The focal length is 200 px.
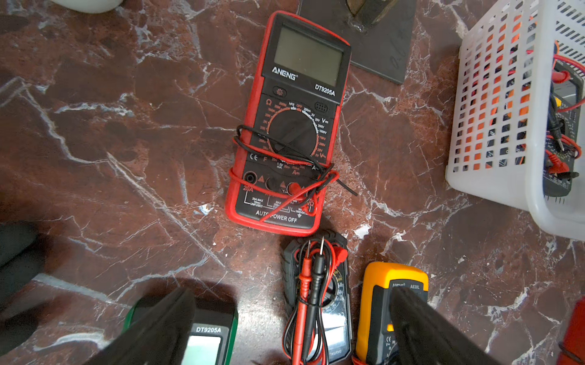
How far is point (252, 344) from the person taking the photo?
8.10 inches

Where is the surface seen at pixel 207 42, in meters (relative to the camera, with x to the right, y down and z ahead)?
(-0.081, -0.126, 0.198)

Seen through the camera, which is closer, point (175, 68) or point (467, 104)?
point (175, 68)

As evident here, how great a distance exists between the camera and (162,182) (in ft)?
0.613

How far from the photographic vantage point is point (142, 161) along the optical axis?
0.601ft

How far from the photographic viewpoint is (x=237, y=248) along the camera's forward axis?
0.203 metres

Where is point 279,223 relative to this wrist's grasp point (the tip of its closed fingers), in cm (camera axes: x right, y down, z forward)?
(-1.0, -1.7, 8.1)

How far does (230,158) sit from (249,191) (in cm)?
5.0

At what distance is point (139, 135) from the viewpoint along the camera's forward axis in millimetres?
182

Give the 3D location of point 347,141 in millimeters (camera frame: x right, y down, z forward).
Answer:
(64, -43, 235)

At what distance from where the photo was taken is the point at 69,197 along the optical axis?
0.556 ft

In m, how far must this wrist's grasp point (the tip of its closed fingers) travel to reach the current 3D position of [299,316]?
0.098

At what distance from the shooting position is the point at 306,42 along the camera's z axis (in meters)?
0.190

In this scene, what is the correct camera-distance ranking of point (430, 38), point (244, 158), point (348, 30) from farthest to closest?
point (430, 38) → point (348, 30) → point (244, 158)

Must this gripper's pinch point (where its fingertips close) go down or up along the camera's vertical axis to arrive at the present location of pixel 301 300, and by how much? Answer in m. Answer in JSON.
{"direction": "down", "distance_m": 0.043}

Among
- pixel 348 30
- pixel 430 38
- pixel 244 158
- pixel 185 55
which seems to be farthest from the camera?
pixel 430 38

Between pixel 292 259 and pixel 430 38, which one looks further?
pixel 430 38

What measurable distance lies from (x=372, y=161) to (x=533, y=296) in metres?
0.338

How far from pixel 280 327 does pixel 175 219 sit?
0.147 m

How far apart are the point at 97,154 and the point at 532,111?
1.185ft

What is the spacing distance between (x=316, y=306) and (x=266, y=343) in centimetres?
8.3

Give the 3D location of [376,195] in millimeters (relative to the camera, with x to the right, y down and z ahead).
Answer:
(101, 16, 243)

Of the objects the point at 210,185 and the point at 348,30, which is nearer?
the point at 210,185

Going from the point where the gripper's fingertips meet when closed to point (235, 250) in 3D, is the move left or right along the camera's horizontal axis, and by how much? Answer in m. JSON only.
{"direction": "left", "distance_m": 0.054}

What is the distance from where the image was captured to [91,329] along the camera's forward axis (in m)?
0.172

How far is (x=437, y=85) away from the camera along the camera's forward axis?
26.9cm

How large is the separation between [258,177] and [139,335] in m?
0.120
